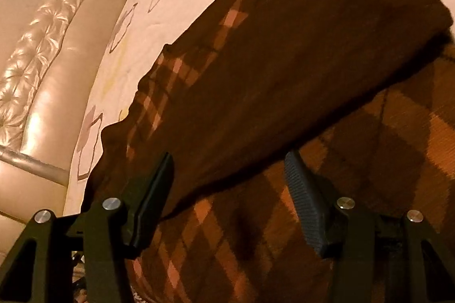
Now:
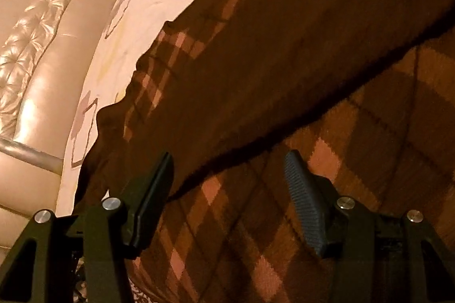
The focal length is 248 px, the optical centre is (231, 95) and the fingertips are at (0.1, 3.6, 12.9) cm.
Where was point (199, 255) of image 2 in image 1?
[191, 267]
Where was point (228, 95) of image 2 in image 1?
[217, 125]
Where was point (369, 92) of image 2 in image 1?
[338, 132]
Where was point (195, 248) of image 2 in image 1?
[188, 261]
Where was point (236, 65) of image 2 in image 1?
[225, 96]
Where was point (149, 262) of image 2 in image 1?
[150, 272]
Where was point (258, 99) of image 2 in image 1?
[241, 133]
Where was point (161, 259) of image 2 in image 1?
[160, 270]
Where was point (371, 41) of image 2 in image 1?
[343, 83]
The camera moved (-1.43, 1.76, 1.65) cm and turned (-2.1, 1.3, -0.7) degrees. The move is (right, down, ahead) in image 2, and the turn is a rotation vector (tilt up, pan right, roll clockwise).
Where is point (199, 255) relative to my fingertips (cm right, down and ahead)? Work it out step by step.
In image 1: (191, 267)
Lens distortion: too large to triangulate
Estimated depth ≈ 15.1 cm
Right of the camera ≈ -2.3 cm
Down from the camera ≈ 11.6 cm
Offset = (right, down, depth) - fingertips = (-2.3, 11.6, 15.1) - (0.1, 3.6, 12.9) = (-2.4, 8.0, 2.2) cm
Between the fingers? no
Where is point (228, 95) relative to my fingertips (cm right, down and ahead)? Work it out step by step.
In image 1: (217, 125)
Lens distortion: small
With the camera's turn undone = (217, 125) rotated by (2.1, -1.3, 0.7) degrees = (211, 116)
Shift in y = 116 - 95 = 21 px
Pixels from centre = 116 - 95 = 21 px
Depth = (focal length · move down - pixels from centre · move ahead) / shift = (248 · 1.76 - 21 · 1.65) / 21 = (436.48 - 34.65) / 21 = 401.83 / 21 = 19.1 cm
Right of the camera = (x - centre x) · depth / focal length = (228 - 231) · 19.1 / 248 = -0.2 cm
Down from the camera = (y - centre y) · depth / focal length = (95 - 95) · 19.1 / 248 = 0.0 cm
Offset = (right, down, depth) - fingertips = (-0.2, 0.0, 19.1) - (0.1, 3.6, 12.9) = (-0.3, -3.6, 6.2) cm
Between the fingers? no
